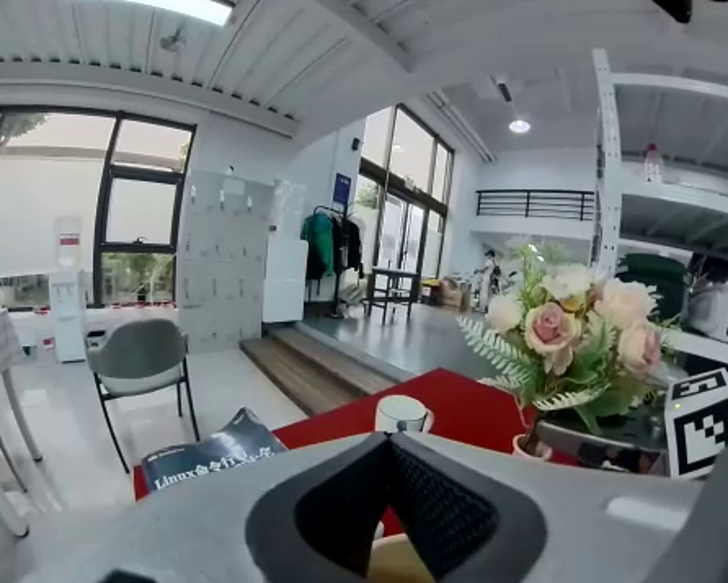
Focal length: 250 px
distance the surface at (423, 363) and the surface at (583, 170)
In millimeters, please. 6469 mm
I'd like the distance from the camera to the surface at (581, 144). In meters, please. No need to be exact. 4.38 m
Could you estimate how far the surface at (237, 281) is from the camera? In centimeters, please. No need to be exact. 263 cm
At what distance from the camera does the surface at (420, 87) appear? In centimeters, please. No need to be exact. 178 cm
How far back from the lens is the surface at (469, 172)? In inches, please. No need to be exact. 246 in
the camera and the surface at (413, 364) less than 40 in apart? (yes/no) no
